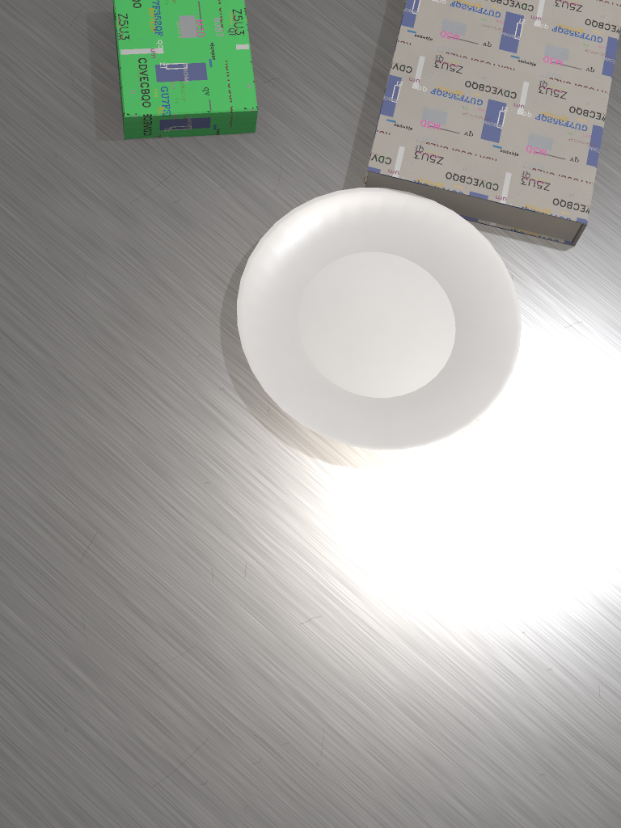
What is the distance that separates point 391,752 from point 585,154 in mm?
354

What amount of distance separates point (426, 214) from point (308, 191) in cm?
7.0

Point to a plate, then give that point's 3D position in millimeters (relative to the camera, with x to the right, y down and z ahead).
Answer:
(378, 318), at (38, -53, 838)

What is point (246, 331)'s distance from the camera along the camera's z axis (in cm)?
81.4

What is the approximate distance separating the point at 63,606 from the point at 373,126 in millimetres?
334

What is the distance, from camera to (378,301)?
841 mm

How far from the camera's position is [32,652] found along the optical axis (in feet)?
2.487

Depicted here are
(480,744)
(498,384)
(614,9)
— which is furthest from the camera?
(614,9)

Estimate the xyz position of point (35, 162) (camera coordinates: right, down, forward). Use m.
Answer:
(-0.156, -0.142, 0.854)

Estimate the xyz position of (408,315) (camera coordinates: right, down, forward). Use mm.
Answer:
(55, -55, 840)

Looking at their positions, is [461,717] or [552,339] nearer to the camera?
[461,717]

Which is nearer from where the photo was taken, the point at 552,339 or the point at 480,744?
the point at 480,744

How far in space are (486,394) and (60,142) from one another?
0.926 ft

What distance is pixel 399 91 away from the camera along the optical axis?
33.95 inches

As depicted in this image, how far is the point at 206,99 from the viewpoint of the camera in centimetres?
85.0

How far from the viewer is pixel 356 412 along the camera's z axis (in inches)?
31.88

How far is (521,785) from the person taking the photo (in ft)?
2.493

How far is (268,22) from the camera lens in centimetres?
90.3
